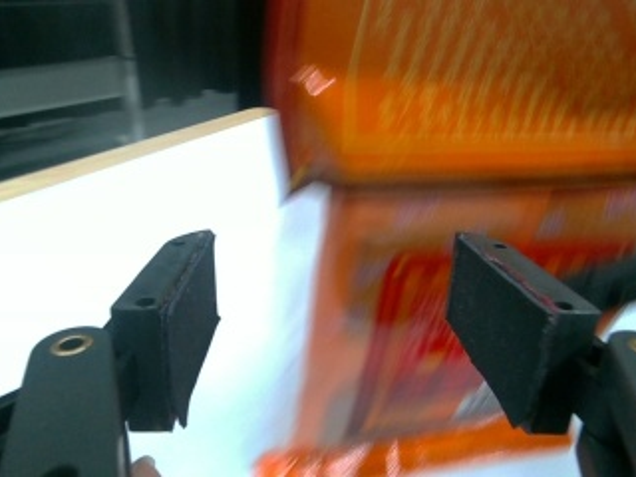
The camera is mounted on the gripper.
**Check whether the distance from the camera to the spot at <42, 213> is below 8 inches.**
no

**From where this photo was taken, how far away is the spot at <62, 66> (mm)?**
1428

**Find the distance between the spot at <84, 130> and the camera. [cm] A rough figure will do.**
181

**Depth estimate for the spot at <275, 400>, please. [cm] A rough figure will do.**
25

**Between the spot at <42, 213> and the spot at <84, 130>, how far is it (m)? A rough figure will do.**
1.71

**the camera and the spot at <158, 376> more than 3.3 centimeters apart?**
yes

